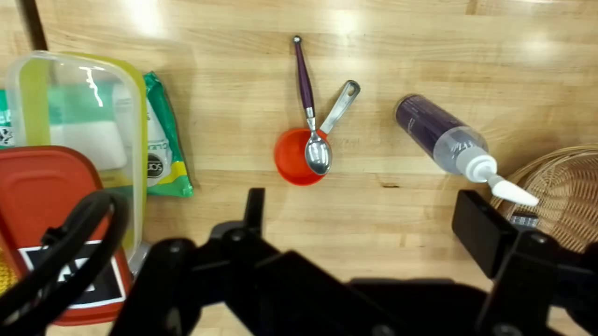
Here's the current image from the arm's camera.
distance camera to the table at (x=224, y=93) ... 44 centimetres
more distant: pixel (x=254, y=45) or pixel (x=419, y=156) ... Pixel (x=419, y=156)
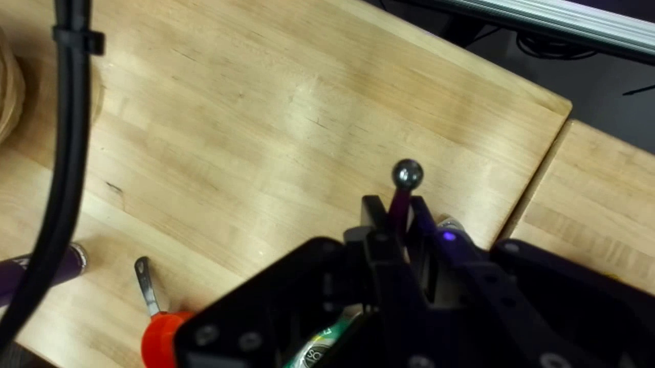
distance camera to the utensil at (x=408, y=174) ... 15 centimetres
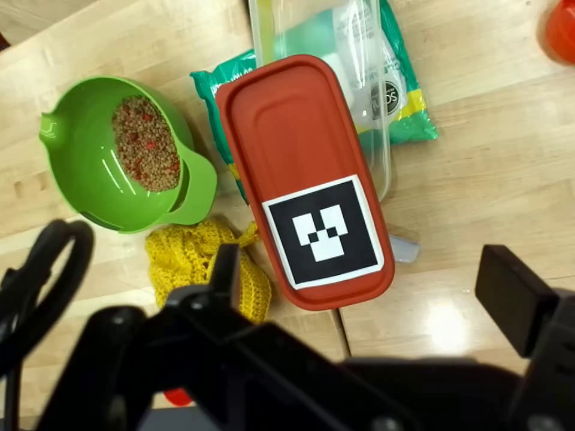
distance camera to the smooth red lid at (x=296, y=131) ... 40 centimetres
